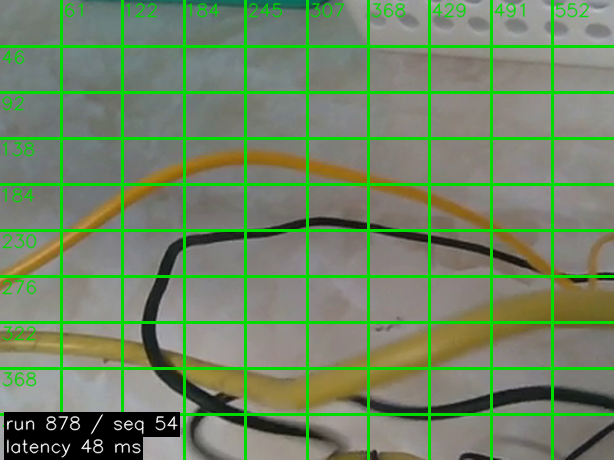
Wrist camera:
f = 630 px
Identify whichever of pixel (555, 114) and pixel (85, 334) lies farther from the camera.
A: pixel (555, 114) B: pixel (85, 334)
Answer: B
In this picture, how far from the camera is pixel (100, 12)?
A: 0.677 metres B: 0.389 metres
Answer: B
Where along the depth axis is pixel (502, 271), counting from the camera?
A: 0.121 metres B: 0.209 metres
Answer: B
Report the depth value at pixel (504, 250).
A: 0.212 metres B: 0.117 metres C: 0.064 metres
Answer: A
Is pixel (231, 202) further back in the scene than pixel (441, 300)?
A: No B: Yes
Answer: B
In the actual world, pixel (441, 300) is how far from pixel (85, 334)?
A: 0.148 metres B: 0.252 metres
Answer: A
